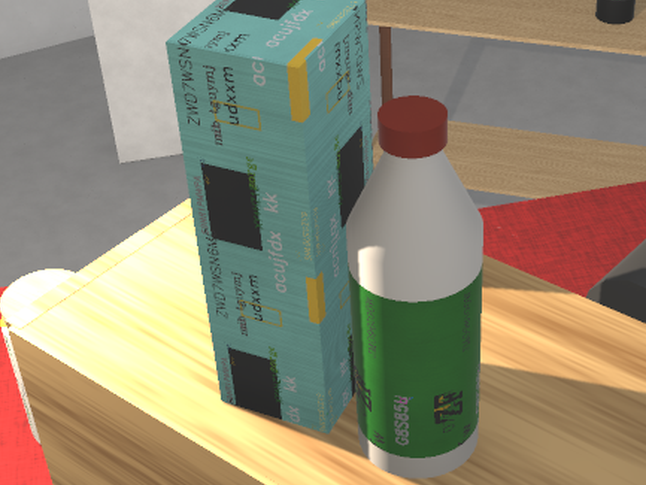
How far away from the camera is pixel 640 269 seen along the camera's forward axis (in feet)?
2.60

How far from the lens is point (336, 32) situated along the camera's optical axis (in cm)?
52.5

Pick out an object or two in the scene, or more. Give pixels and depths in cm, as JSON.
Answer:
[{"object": "box", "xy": [276, 188], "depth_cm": 54.5}, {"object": "bottle", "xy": [415, 299], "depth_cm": 53.2}]

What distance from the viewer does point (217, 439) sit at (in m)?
0.63

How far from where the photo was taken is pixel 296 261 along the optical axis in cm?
56.6

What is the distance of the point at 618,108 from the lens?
9.076ft

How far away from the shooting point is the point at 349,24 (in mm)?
536

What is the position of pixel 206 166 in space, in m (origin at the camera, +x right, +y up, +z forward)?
(-0.053, 0.035, 0.556)

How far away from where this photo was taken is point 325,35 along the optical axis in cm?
52.0

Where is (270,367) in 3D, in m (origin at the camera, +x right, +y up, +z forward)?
(-0.027, -0.064, 0.620)

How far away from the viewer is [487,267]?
2.404 feet
